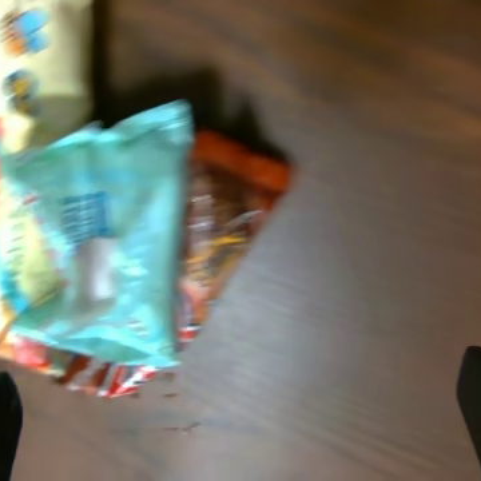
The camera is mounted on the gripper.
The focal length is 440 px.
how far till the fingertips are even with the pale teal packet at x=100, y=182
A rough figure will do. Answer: Roughly 0.09m.
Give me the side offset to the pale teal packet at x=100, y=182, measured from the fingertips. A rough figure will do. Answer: 0.05m left.
